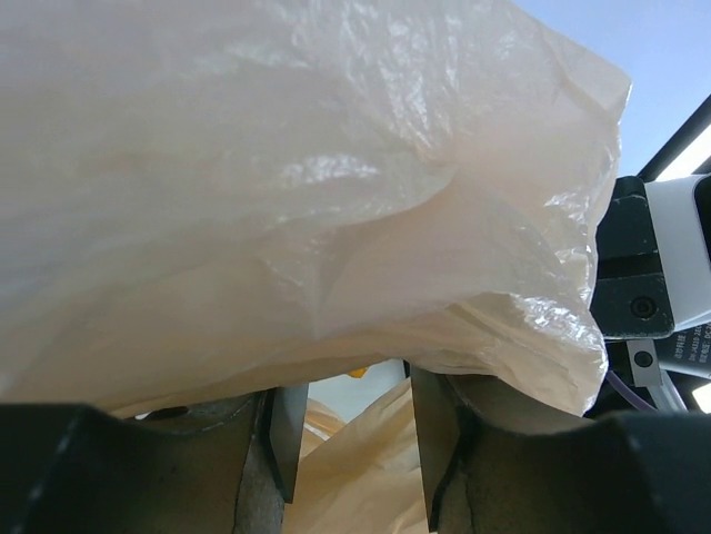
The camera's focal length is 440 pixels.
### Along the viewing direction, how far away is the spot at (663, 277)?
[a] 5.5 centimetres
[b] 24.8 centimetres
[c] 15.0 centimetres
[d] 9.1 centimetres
[c]

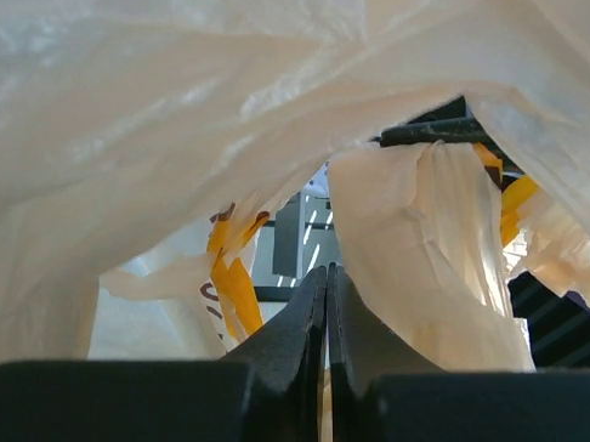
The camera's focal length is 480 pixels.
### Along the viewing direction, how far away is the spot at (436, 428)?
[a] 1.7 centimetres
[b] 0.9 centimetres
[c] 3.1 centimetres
[c]

